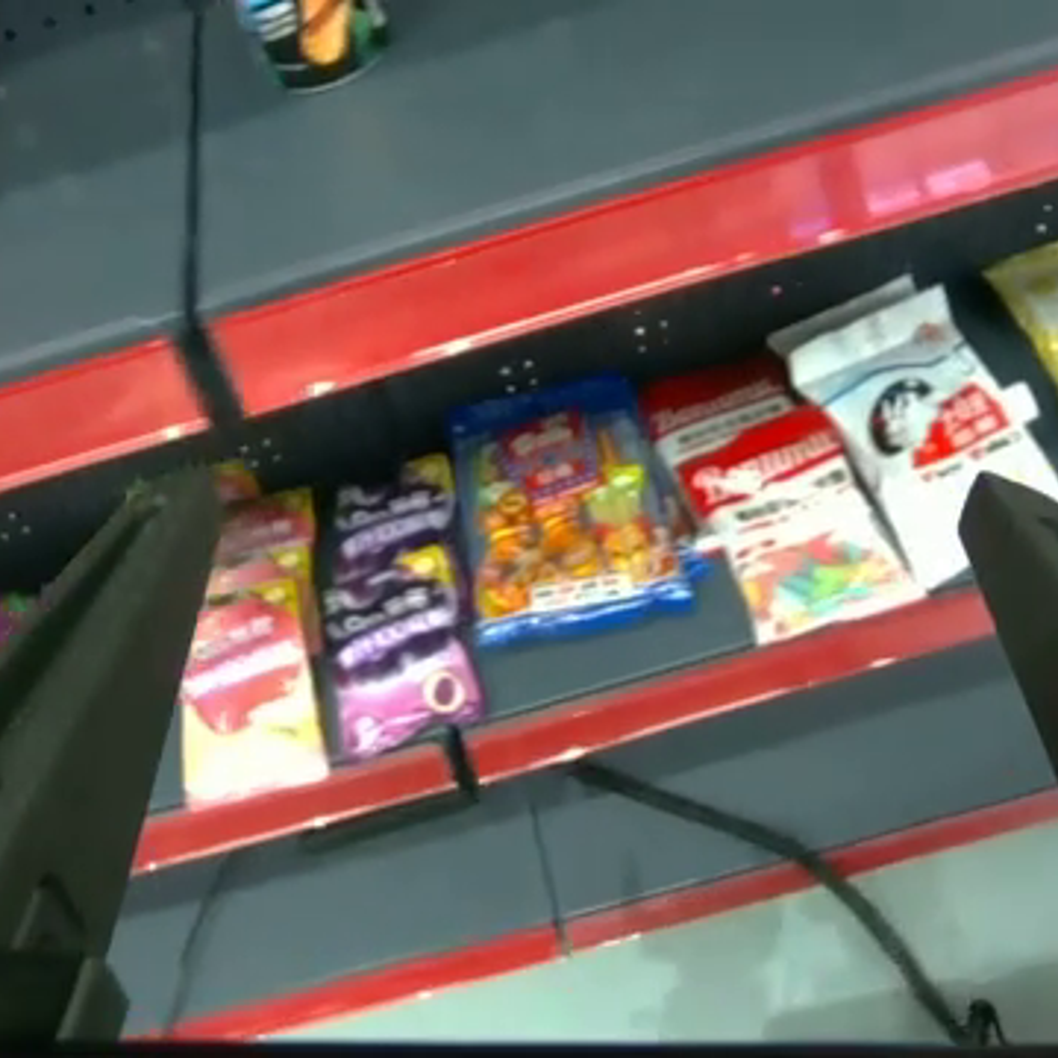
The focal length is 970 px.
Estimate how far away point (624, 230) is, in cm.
37.3
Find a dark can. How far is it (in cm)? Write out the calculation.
Pixel: (333, 48)
Edge pixels: (263, 45), (383, 45)
Apparent size = 383 − 263 = 120 px
Physical size ≈ 5.8 cm
Distance from the camera = focal length × physical size / apparent size = 970 × 5.8 / 120 = 46.9 cm
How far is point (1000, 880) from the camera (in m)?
1.044
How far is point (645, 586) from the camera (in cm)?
71.7
